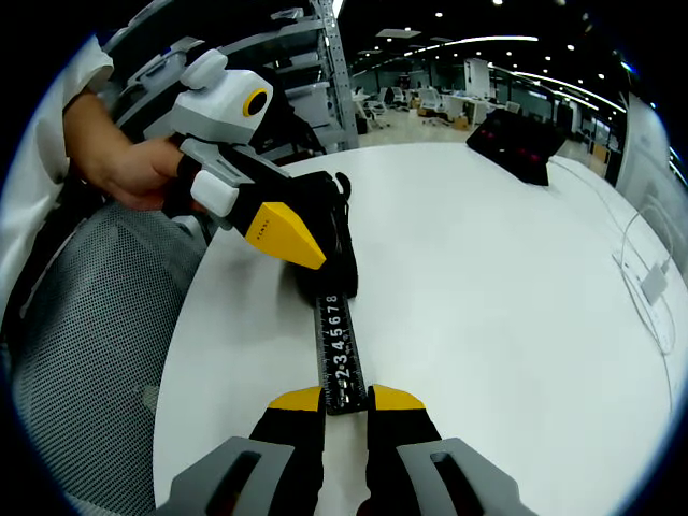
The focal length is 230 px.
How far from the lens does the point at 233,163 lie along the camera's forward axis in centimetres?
14.7

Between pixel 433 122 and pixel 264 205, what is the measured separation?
13.887 ft

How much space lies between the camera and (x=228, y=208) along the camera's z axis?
12.7cm

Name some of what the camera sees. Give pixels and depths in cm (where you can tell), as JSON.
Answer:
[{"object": "lit screen", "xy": [515, 139], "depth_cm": 30.9}, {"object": "black tape measure case", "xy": [330, 231], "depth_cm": 16.2}, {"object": "mesh chair", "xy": [97, 343]}]

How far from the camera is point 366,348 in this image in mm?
150

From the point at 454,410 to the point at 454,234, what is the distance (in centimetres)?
17.1

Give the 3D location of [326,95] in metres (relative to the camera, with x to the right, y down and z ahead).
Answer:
(-0.090, -0.795, 0.789)

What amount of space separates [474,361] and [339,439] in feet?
0.331

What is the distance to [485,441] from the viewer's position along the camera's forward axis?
0.090m

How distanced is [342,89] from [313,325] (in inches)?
32.73

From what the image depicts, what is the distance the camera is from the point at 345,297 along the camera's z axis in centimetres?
16.7

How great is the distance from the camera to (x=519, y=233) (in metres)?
0.207

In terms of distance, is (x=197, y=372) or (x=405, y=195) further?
(x=405, y=195)

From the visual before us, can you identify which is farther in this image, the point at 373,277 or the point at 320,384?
the point at 373,277

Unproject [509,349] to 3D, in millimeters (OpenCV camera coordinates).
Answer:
(118, 56, 127)

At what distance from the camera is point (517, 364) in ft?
0.387

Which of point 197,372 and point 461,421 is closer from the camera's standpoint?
point 461,421

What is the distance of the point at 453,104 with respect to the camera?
277.0cm
